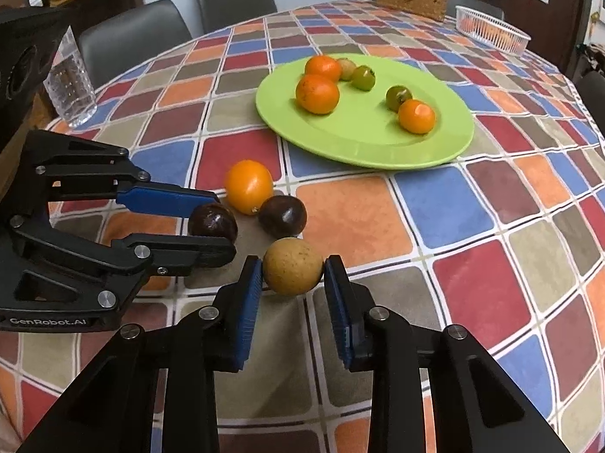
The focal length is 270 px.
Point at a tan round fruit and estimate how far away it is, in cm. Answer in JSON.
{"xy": [292, 268], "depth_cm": 11.3}
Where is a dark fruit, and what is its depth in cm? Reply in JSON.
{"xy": [283, 213], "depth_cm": 15.0}
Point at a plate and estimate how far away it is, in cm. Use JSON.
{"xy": [362, 133], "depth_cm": 22.3}
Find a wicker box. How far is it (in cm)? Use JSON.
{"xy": [422, 2], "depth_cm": 64.6}
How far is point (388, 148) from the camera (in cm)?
19.9
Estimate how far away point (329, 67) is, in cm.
25.9
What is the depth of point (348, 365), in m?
0.067
